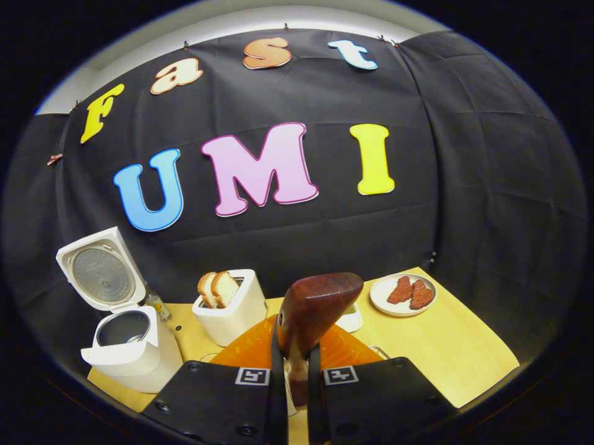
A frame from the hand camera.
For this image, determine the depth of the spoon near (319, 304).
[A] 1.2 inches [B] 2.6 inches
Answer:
B
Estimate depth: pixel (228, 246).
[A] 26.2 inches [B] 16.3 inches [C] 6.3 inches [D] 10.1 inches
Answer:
A
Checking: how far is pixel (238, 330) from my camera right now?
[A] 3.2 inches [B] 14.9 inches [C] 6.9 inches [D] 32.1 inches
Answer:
B
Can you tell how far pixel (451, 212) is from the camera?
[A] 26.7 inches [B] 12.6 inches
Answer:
A
